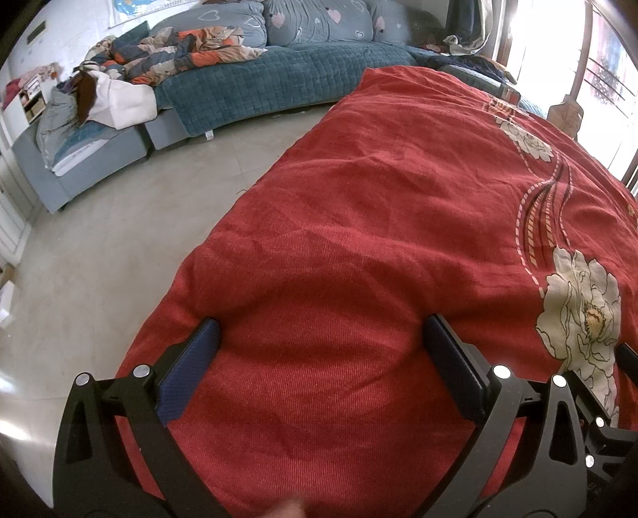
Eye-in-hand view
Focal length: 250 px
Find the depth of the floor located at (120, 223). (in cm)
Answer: 82.8 cm or so.
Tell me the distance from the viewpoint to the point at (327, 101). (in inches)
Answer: About 48.9 in.
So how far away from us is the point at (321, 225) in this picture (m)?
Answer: Maybe 0.137 m.
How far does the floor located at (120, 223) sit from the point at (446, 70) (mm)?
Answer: Looks like 2110 mm.
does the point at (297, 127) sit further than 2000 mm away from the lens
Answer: No.
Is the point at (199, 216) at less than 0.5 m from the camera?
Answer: No.
